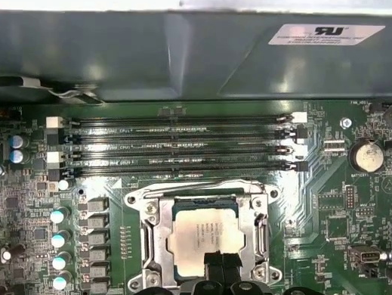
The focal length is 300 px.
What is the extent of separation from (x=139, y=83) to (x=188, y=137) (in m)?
0.050

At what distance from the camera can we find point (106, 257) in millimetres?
194

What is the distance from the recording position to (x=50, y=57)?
0.388 ft

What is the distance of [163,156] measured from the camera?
19.6 cm

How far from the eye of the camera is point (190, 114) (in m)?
0.198

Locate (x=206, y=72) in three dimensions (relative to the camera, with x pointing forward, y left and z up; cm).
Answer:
(13.2, -0.4, 3.3)

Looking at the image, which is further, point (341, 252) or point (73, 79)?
point (341, 252)

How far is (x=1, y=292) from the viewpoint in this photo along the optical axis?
7.34 inches

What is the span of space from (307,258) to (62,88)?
191 mm

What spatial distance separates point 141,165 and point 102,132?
0.107 feet

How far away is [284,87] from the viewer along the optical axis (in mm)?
171

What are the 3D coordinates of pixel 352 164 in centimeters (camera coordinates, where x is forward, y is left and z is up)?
(20.4, -10.9, -1.2)

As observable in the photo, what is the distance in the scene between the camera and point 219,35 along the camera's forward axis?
0.292 feet

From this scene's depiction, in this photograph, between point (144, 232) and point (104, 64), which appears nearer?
point (104, 64)

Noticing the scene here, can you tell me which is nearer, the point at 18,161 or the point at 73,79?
the point at 73,79

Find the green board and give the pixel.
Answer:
[324,215]

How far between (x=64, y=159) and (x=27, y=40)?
0.311 feet

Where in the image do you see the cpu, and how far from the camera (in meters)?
(206, 231), 0.192 meters

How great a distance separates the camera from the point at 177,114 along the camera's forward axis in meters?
0.197
